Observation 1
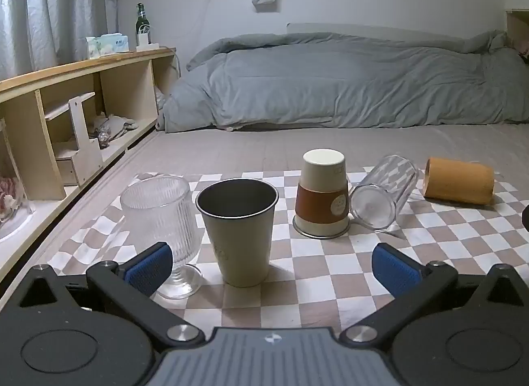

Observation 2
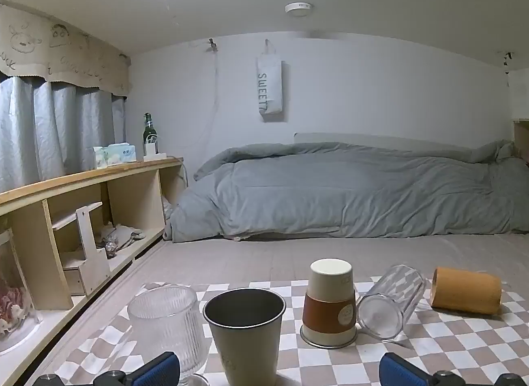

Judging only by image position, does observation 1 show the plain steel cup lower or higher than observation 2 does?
Higher.
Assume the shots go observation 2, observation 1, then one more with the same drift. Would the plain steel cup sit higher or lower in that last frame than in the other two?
Higher.
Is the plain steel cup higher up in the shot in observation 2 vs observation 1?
No.
